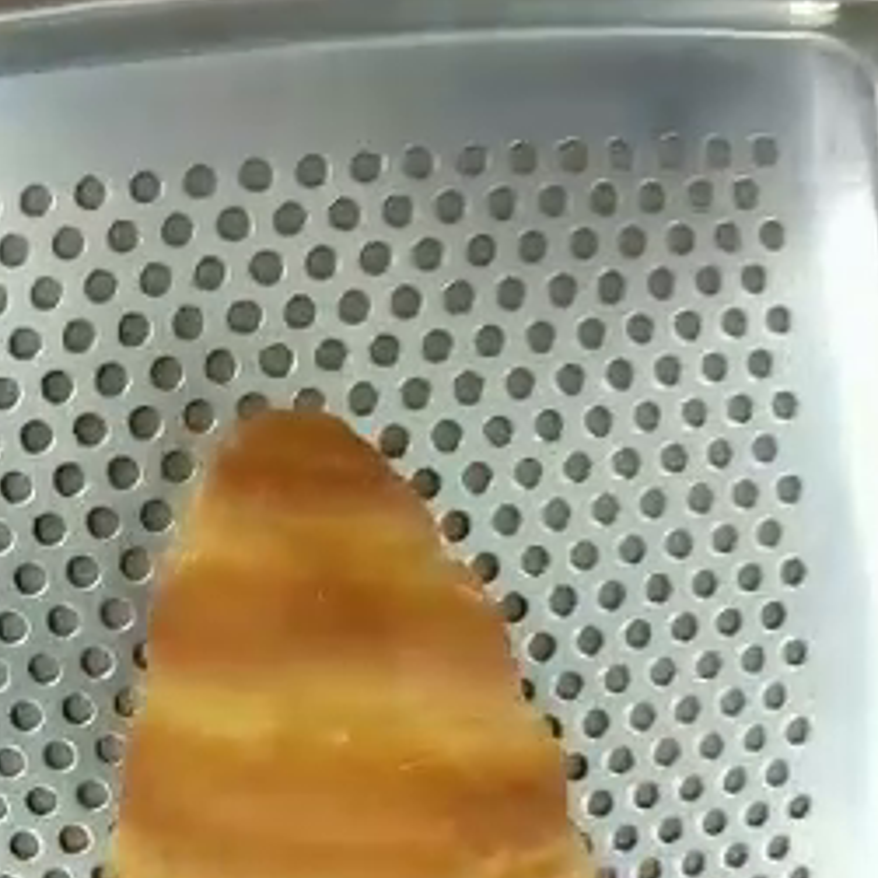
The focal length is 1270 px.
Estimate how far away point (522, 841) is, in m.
0.162
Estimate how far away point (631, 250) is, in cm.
19.1
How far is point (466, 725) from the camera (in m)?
0.159
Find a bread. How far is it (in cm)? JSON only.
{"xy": [348, 851], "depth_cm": 15.3}
